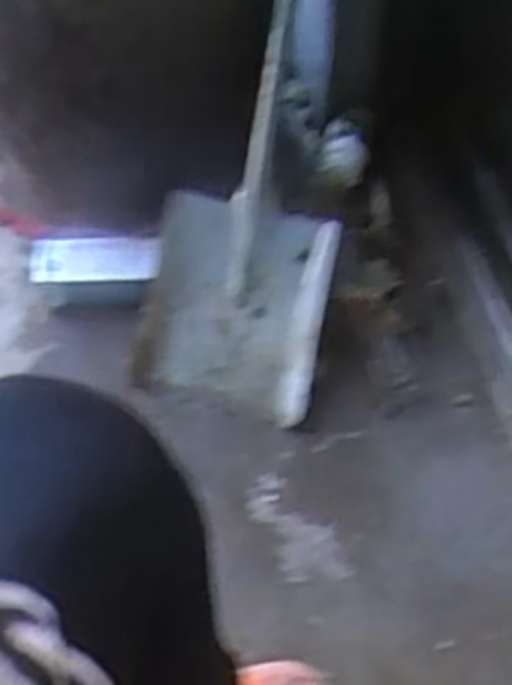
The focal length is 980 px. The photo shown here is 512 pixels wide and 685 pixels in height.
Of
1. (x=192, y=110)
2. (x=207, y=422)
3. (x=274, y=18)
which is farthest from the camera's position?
(x=207, y=422)

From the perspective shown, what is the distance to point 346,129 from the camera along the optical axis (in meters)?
0.920

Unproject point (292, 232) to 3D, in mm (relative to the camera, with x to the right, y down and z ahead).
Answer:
(30, -90, 796)

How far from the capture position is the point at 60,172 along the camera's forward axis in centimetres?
82.8

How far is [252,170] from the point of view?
0.777 meters

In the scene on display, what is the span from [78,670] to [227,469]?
537mm

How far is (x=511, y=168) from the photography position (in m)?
0.801

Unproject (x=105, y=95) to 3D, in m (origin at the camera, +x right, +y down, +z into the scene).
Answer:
(-0.115, -0.189, 0.731)

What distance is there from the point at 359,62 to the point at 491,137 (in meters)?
0.148

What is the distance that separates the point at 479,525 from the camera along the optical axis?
0.763 metres

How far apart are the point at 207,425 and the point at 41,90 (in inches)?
11.90

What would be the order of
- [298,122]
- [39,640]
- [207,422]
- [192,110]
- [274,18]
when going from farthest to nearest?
[298,122] > [207,422] > [192,110] > [274,18] > [39,640]

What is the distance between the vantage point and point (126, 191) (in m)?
0.825

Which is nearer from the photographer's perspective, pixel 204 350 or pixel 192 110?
pixel 192 110

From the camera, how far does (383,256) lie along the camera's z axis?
890 millimetres

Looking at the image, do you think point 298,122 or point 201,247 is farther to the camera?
point 298,122

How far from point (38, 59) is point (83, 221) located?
0.184m

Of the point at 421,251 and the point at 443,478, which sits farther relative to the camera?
the point at 421,251

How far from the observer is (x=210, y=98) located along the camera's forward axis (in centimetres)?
73.4

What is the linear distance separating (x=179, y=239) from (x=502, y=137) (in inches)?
11.32

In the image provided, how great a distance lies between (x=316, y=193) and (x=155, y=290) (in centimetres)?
19.2

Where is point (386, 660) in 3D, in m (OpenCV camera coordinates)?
(0.091, 0.220, 0.716)

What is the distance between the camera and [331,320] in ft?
2.784
